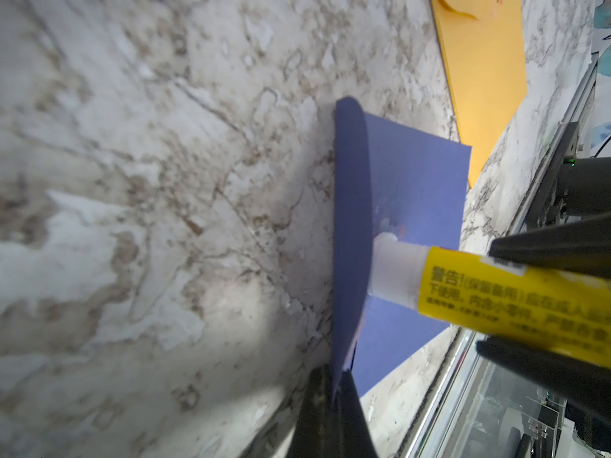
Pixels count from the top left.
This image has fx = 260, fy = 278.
Operator: depth from camera for point (338, 226)
A rough figure will do. Don't use digits.
Robot: eighty-eight millimetres
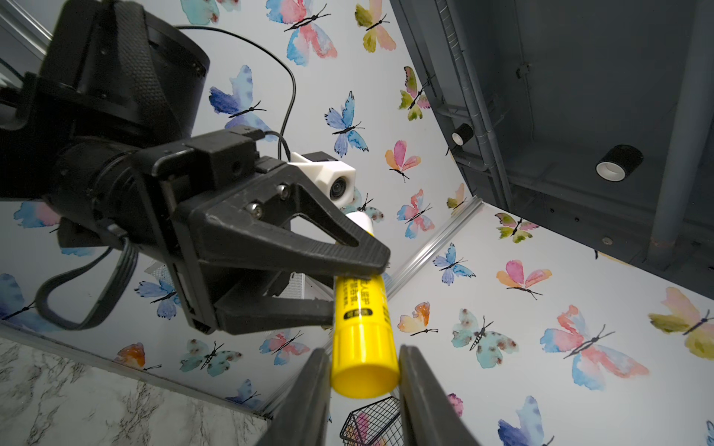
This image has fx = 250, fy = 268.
Operator: depth from camera for point (342, 88)
A rough figure will do. Don't use digits.
Robot: five hundred eighty-six millimetres
